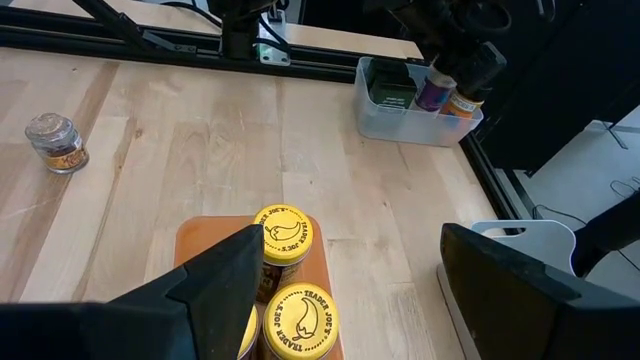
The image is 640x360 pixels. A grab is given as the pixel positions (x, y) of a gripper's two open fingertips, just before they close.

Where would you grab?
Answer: [[25, 156], [91, 135]]

